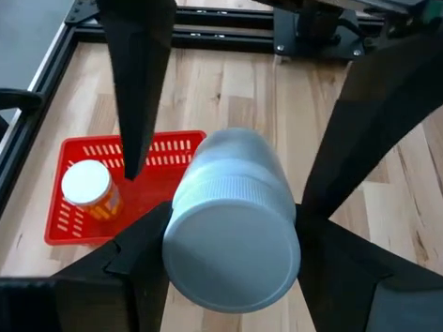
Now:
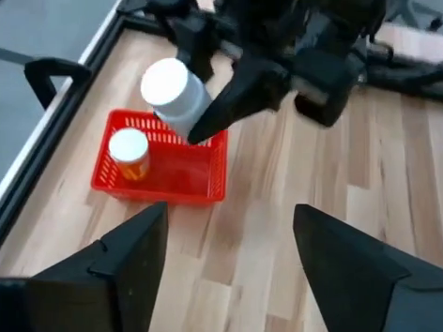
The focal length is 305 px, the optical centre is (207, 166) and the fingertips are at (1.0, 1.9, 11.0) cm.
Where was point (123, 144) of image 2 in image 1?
[78, 181]
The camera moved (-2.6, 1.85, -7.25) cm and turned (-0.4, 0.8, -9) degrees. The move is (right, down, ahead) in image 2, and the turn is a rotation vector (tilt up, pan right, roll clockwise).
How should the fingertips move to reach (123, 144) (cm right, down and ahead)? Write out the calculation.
In image 1: (78, 181)
Lens distortion: small
Without the rotation = (78, 181) rotated by (0.4, -0.8, 9) degrees = (72, 158)
Disparity in x = 72 - 123 = -51 px
Pixels from centre = 72 - 207 = -135 px
Depth = (focal length * move right - pixels from centre * move ahead) / disparity = (305 * (-2.6) - (-135) * (-7.25)) / (-51) = (-793 - 978.75) / (-51) = -1771.75 / (-51) = 34.7 cm
Right of the camera = (x - centre x) * depth / focal length = (123 - 207) * 34.7 / 305 = -9.6 cm
Down from the camera = (y - centre y) * depth / focal length = (144 - 166) * 34.7 / 305 = -2.5 cm
Offset = (right, down, depth) - fingertips = (-9.6, -2.5, 34.7) - (1.0, 1.9, 11.0) = (-10.6, -4.4, 23.7) cm
Between the fingers? no
